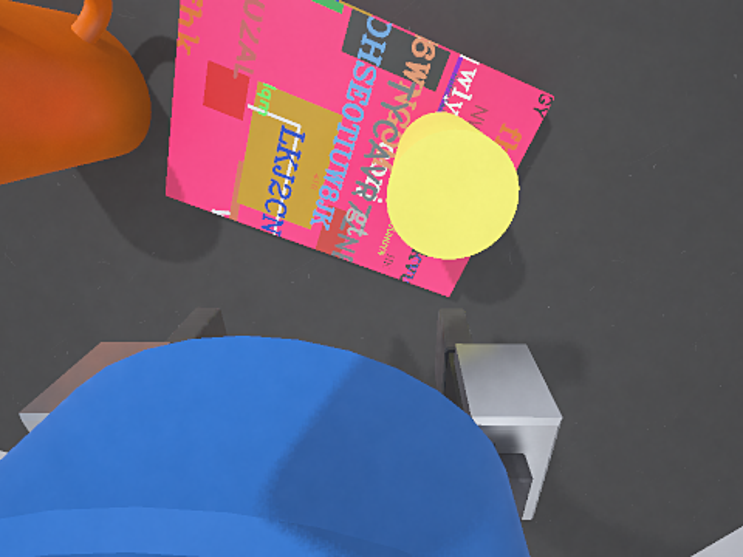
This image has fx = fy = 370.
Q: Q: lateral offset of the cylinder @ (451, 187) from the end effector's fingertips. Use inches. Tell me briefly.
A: Roughly 1.5 in right for the cylinder @ (451, 187).
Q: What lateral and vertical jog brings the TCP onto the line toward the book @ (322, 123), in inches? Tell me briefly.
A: Move 0.8 in left and 2.1 in up to align with the book @ (322, 123).
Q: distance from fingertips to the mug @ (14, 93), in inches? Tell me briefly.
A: roughly 6.2 in
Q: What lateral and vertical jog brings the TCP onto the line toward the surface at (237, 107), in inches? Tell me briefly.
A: Slide 2.5 in left and 2.4 in up.
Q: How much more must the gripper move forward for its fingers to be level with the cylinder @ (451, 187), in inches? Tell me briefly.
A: Still 1.3 in.
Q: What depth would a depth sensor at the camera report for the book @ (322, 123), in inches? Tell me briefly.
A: The camera is 7.6 in from the book @ (322, 123).
